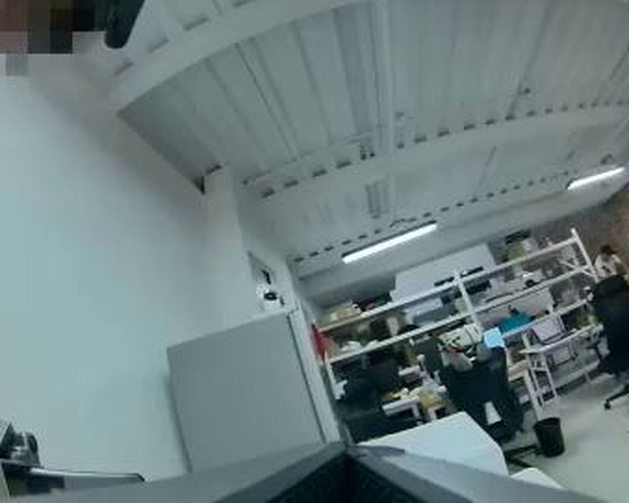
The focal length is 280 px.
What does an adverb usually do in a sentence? An adverb usually modifies a verb, an adjective or another adverb.
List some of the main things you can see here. Shelves, office chairs, desks, ceiling lights, a waste bin
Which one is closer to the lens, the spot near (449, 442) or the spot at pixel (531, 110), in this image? spot near (449, 442)
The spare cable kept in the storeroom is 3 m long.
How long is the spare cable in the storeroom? 3 m
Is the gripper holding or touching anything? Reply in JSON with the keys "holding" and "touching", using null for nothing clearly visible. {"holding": null, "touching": null}
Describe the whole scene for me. This is a tilted view of a workspace with a pale ribbed ceiling and long strip lights. A plain pale wall fills the left side, with a grey panel or cabinet near the middle. On the right are cluttered white shelves, desks and dark office chairs, with a person partly visible at the far edge.
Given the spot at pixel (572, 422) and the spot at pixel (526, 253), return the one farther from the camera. spot at pixel (526, 253)
